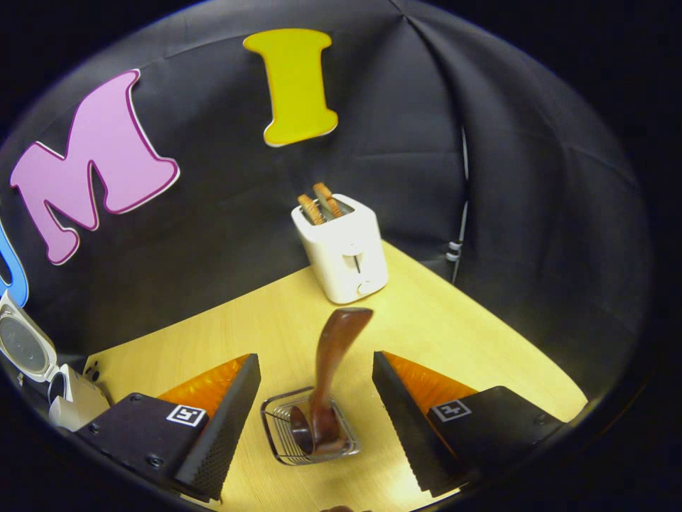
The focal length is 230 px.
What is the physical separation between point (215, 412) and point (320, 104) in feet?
1.674

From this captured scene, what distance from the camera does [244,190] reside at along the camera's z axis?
15.35 inches

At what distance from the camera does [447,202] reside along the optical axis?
0.566 m

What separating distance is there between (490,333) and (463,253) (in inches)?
15.35

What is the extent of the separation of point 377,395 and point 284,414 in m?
0.133

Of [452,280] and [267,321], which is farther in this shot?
[452,280]

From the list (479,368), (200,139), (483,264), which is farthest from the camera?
(483,264)

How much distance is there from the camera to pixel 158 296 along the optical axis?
1.267 ft

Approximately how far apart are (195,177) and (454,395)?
445mm

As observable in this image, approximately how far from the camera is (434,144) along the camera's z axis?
1.536 ft

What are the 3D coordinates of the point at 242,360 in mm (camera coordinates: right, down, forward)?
(-60, 75, 120)

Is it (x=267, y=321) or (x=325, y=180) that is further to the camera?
(x=325, y=180)

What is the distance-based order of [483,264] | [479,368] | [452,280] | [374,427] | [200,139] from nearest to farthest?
1. [374,427]
2. [479,368]
3. [200,139]
4. [483,264]
5. [452,280]

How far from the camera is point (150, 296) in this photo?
374 mm

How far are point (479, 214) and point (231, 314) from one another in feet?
2.231

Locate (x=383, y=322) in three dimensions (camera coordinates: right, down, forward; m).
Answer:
(0.075, 0.127, 0.374)

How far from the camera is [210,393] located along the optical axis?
0.257 feet

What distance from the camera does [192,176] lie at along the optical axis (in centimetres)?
30.7

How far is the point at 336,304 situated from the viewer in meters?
0.440

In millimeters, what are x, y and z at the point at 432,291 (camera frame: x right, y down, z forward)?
(175, 74, 403)

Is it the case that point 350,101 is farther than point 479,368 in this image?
Yes

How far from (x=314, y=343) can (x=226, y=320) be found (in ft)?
0.755

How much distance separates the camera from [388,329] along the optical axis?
35.8cm
